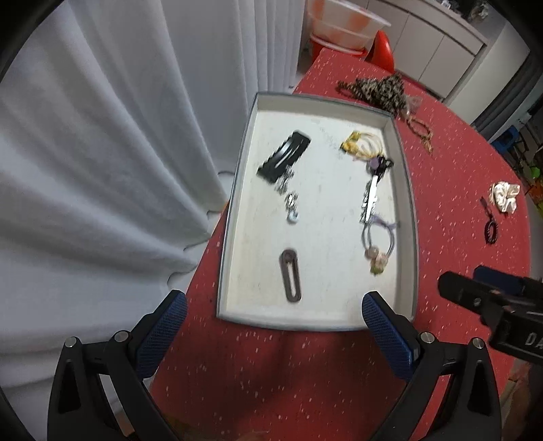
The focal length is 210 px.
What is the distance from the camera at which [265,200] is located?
9.52 inches

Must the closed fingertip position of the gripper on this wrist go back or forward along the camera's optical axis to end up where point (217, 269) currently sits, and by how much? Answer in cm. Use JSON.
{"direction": "forward", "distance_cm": 9.6}

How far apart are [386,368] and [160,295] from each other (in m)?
0.702

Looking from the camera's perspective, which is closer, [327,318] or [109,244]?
[327,318]

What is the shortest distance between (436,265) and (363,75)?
40.0 cm

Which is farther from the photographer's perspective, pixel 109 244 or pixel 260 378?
pixel 109 244

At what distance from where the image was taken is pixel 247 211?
9.39 inches

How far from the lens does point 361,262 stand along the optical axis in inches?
8.84

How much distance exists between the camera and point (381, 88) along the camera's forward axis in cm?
27.3

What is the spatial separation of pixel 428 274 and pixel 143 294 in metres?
0.684

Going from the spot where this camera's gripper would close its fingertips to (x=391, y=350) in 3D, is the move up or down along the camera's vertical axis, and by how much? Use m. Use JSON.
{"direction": "down", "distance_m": 0.019}

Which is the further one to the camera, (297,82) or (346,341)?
(297,82)

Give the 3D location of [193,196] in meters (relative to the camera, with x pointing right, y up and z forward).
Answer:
(-0.261, 0.116, 0.645)

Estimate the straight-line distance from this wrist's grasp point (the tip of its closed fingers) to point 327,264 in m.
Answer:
0.110

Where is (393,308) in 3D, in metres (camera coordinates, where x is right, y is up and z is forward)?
(0.145, -0.093, 0.212)

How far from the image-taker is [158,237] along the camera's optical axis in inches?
21.10

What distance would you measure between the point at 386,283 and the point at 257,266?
153 mm

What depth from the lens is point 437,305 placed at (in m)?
0.213

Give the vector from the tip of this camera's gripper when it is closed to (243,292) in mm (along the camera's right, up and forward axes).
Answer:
(-32, -30, 86)

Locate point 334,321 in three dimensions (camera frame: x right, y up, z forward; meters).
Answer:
(0.067, -0.098, 0.208)

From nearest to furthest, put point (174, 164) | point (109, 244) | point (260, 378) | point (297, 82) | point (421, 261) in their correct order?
1. point (260, 378)
2. point (421, 261)
3. point (109, 244)
4. point (174, 164)
5. point (297, 82)

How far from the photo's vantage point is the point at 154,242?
1.601 ft

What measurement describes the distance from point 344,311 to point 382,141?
250 mm

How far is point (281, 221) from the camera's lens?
236 mm

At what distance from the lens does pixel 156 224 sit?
0.483 m

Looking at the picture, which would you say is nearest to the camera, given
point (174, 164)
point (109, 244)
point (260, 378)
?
point (260, 378)

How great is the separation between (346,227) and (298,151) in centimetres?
11.2
